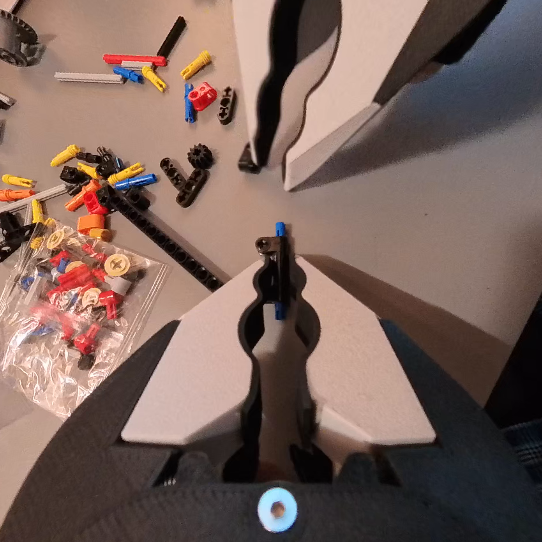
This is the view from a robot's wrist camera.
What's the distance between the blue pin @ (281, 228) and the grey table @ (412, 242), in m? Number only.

0.061

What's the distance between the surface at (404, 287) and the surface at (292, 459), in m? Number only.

0.090

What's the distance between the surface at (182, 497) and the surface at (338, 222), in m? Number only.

0.131

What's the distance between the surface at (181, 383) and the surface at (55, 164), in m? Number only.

0.200

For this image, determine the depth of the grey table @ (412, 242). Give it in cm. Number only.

14.4

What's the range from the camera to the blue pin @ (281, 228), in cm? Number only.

15.6

